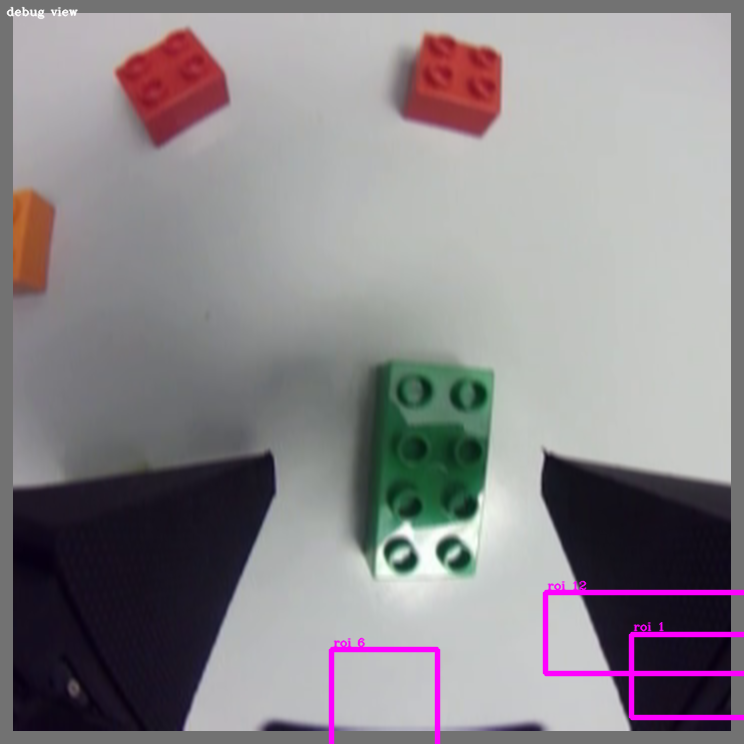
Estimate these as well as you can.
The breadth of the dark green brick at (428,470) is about 0.032 m.
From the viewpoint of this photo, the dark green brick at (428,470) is 0.123 m away.
